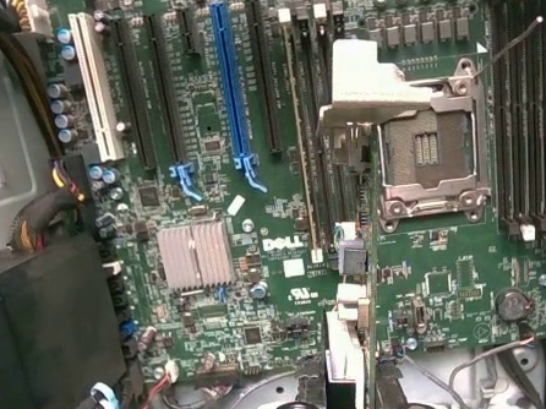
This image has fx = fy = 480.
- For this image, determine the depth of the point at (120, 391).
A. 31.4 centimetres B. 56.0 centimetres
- A
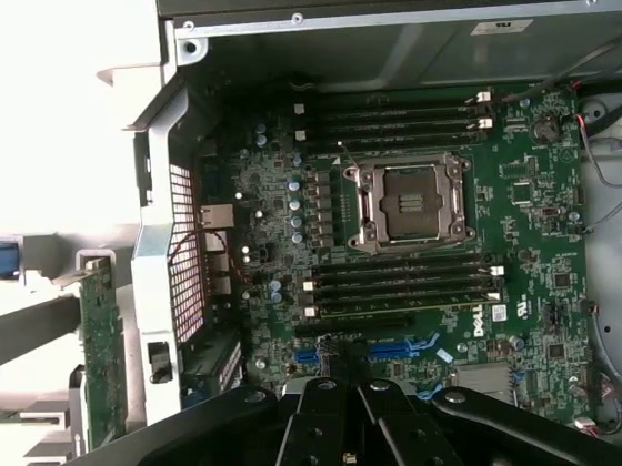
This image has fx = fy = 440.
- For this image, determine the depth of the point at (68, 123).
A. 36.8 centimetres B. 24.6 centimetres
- A
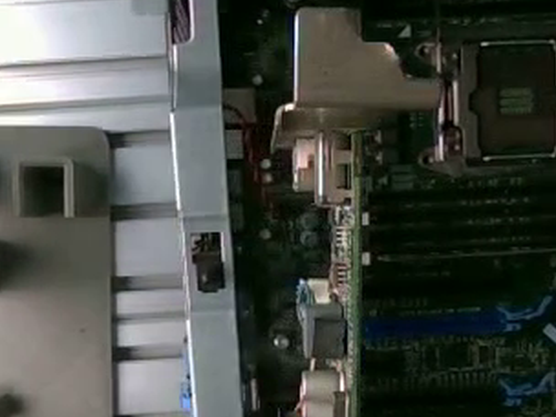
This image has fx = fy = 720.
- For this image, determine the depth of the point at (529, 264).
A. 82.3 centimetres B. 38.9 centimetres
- B
